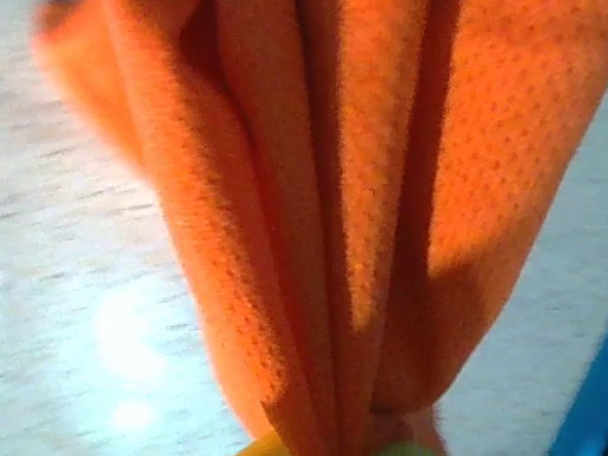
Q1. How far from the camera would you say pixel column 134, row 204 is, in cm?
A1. 25.1 cm.

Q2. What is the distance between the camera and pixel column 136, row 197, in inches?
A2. 9.9 in.

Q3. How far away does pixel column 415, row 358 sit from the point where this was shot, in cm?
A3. 9.3 cm.

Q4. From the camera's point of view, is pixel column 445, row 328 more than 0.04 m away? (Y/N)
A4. Y.

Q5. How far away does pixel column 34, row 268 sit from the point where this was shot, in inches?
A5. 9.7 in.

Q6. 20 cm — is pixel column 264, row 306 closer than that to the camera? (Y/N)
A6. Y.

